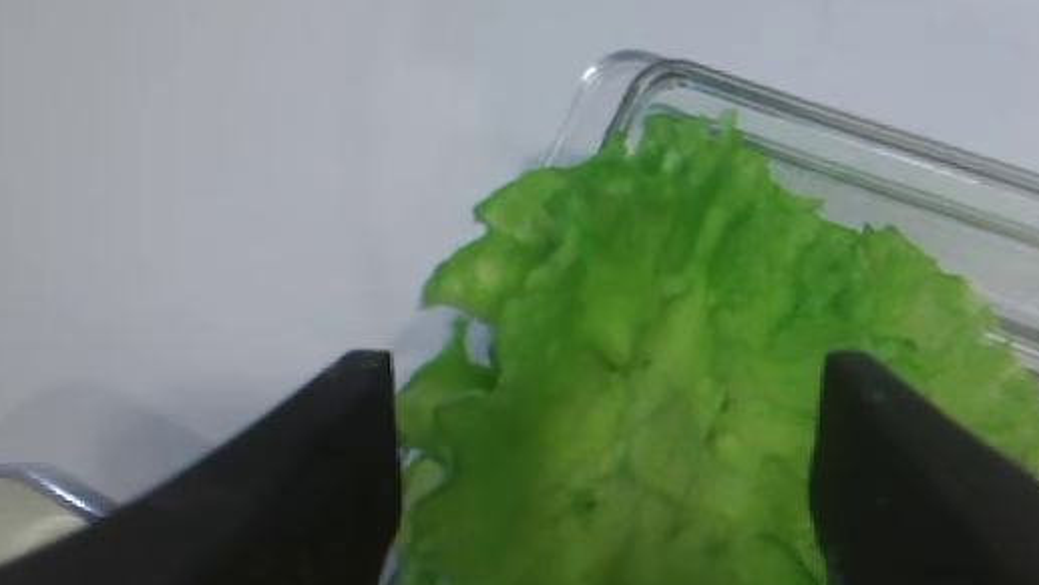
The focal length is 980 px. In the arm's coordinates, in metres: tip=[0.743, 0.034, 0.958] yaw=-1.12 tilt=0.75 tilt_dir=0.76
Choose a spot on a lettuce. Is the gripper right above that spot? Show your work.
Lettuce: at (613, 573)
Where the gripper would land: (691, 465)
Offset right in the picture: about -0.014 m
Offset up in the picture: about -0.019 m
Picture right, in the arm's axes = (cos(yaw), sin(yaw)) = (cos(-1.12), sin(-1.12)) = (0.436, -0.900)
Picture up, in the arm's axes = (-sin(yaw), cos(yaw)) = (0.900, 0.436)
Move = offset right * picture right + offset up * picture up = -0.014 * (0.436, -0.900) + (-0.019) * (0.900, 0.436) = (-0.023, 0.004) m
Goal = tip + move = (0.743, 0.034) + (-0.023, 0.004) = (0.720, 0.038) m
Distance to move = sqrt((-0.023)^2 + 0.004^2) = 0.023 m
Lined up (within 0.02 m)? 0.023 >= 0.02, so no
